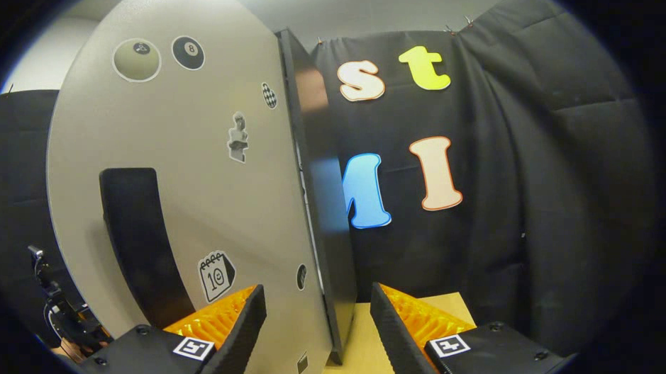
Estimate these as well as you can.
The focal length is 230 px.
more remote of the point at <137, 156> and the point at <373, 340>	The point at <373, 340>
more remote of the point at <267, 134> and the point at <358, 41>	The point at <358, 41>
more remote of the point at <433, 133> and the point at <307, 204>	The point at <433, 133>
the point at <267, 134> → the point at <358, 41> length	964 mm
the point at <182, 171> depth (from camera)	146 mm
